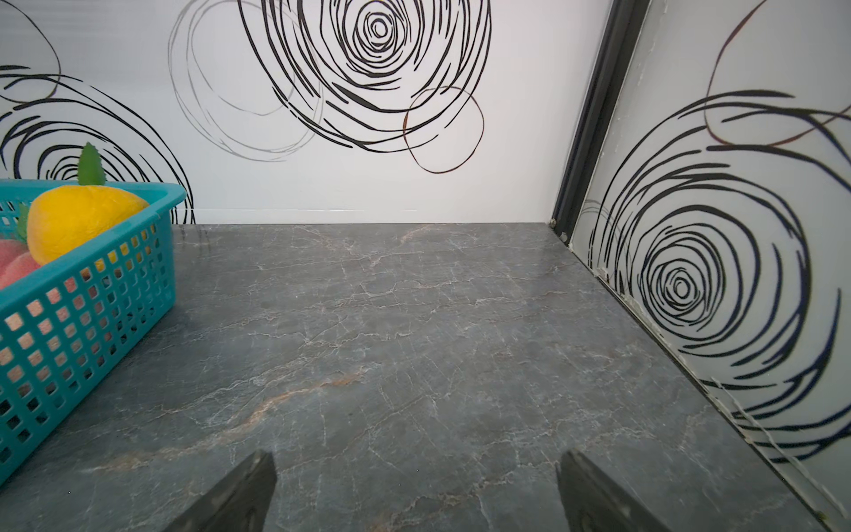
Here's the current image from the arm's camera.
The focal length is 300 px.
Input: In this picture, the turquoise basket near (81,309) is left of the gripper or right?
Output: left
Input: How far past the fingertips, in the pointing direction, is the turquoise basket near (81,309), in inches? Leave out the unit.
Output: 3.9
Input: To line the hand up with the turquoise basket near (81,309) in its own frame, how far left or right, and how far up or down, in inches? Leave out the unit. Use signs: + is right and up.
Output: -8.8, -1.0
